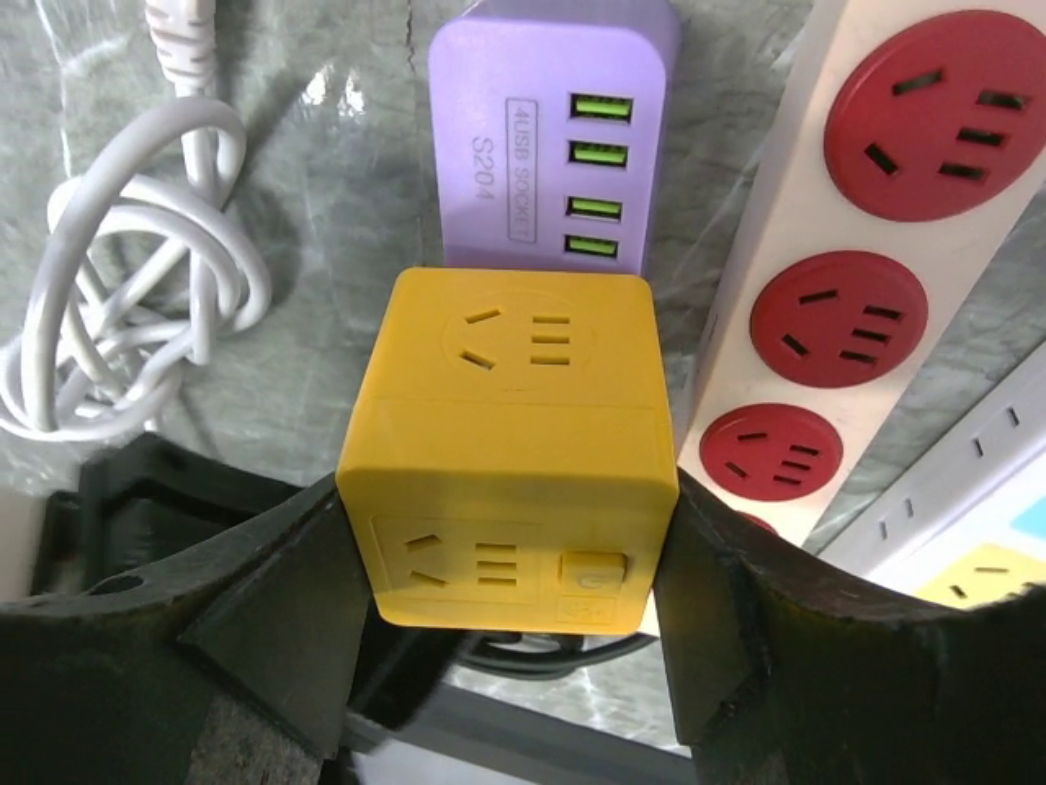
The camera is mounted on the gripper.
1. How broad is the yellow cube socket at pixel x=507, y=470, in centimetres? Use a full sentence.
To fit around the yellow cube socket at pixel x=507, y=470, the fingers should spread 6 cm.
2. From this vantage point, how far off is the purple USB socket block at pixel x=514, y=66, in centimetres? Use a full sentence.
Along the camera's viewing axis, the purple USB socket block at pixel x=514, y=66 is 12 cm out.
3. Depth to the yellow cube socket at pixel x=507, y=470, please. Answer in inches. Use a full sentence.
The yellow cube socket at pixel x=507, y=470 is at a depth of 4 in.
